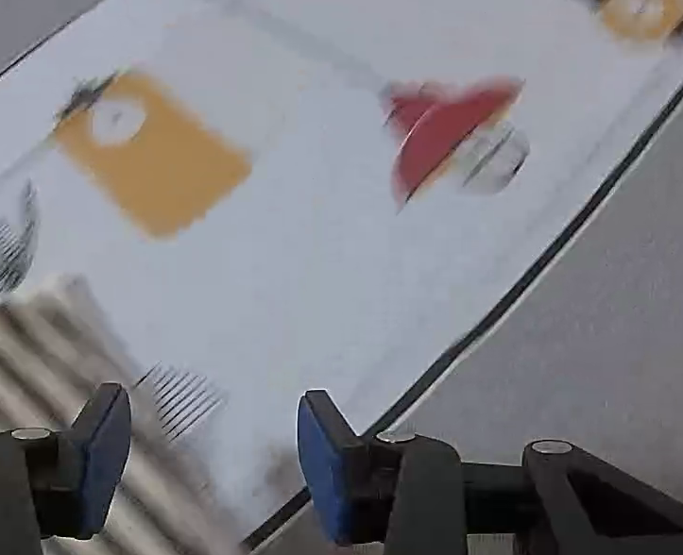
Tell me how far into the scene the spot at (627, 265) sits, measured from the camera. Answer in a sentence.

The camera sees the spot at (627, 265) at a depth of 258 millimetres.

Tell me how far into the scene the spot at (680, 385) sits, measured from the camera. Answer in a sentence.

The camera sees the spot at (680, 385) at a depth of 231 millimetres.

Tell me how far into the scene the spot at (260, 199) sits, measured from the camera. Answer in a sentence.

The camera sees the spot at (260, 199) at a depth of 304 millimetres.

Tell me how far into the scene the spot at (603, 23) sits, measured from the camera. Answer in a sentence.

The camera sees the spot at (603, 23) at a depth of 325 millimetres.

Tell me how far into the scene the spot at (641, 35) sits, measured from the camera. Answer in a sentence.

The camera sees the spot at (641, 35) at a depth of 316 millimetres.

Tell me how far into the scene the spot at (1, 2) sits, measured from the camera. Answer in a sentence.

The camera sees the spot at (1, 2) at a depth of 439 millimetres.

